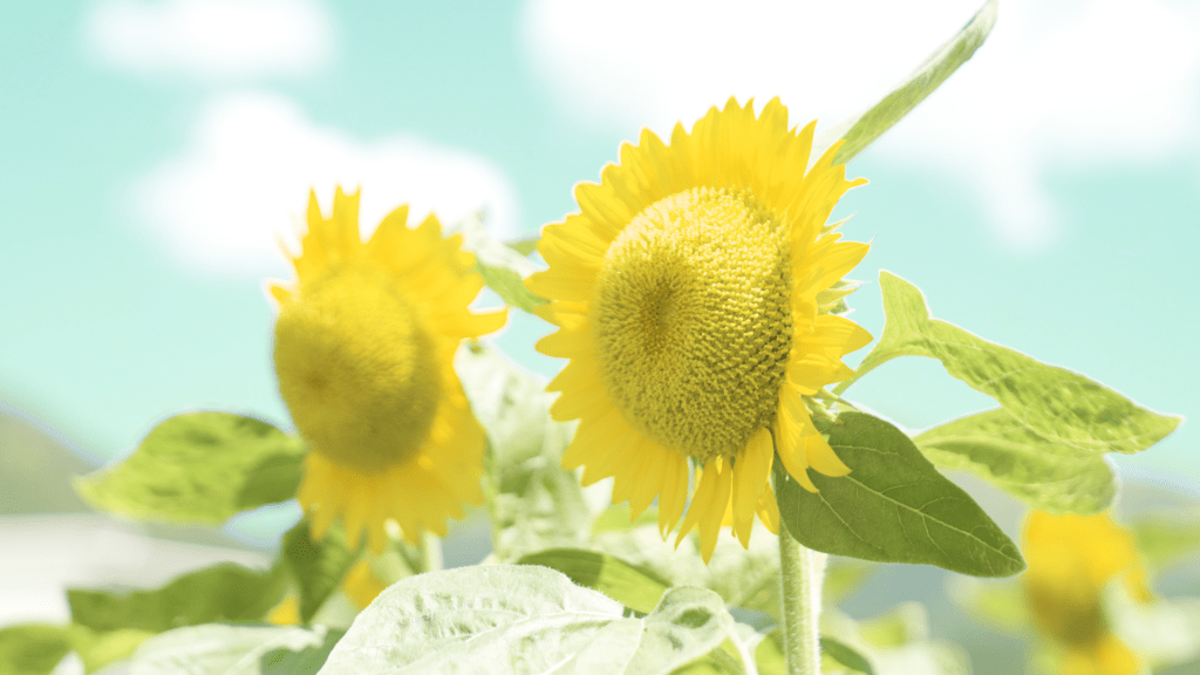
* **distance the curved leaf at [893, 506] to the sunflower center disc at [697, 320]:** 13.3 cm.
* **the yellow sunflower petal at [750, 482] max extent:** 5.3 cm.
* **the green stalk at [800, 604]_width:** 1.7 cm.
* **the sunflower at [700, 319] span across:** 21.8 cm.
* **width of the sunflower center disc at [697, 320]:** 13.2 cm.
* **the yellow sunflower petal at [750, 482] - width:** 1.5 cm.
